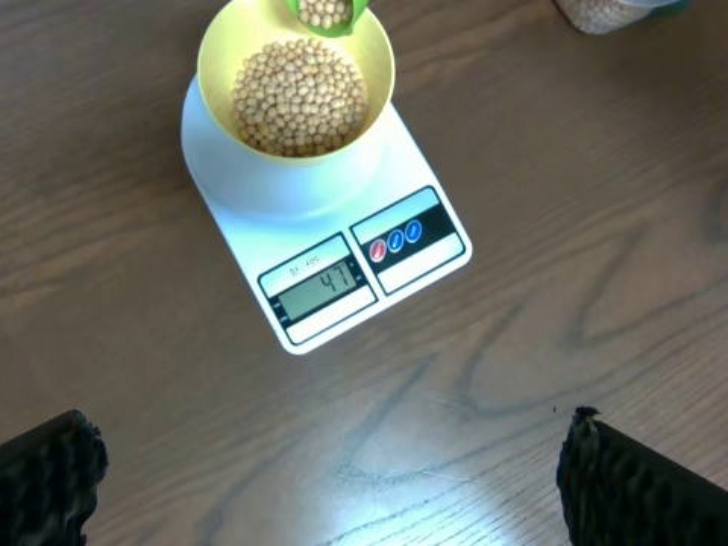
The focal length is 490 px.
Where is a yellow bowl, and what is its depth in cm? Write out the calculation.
Pixel: (226, 47)
Endpoints: (198, 72), (391, 93)
Span in the image = sqrt((391 - 198)^2 + (93 - 72)^2) = 194 px
Physical span ≈ 11.8 cm
Distance = focal length * physical span / span in the image = 490 * 11.8 / 194 = 29.8 cm
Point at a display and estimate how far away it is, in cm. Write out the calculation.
Pixel: (310, 294)
Endpoints: (285, 308), (350, 273)
Span in the image = sqrt((350 - 285)^2 + (308 - 273)^2) = 74 px
Physical span ≈ 5.1 cm
Distance = focal length * physical span / span in the image = 490 * 5.1 / 74 = 33.8 cm
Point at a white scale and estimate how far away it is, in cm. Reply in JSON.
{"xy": [340, 258], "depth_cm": 34.3}
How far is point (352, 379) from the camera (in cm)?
34.9
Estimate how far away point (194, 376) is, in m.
0.35
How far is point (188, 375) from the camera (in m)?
0.35
